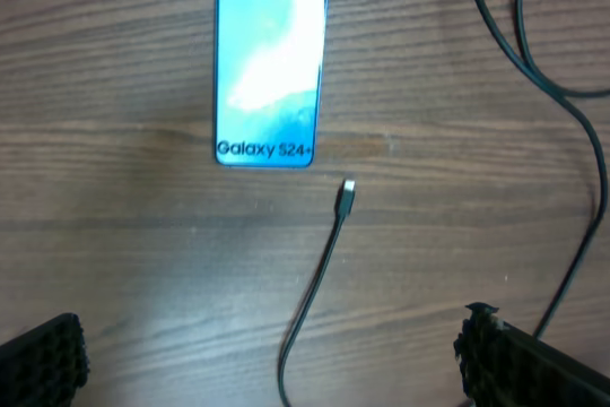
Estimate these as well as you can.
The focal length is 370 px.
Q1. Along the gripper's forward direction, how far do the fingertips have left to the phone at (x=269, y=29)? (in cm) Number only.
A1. 21

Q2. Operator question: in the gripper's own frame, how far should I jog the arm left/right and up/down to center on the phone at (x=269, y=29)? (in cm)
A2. right: 1, then up: 7

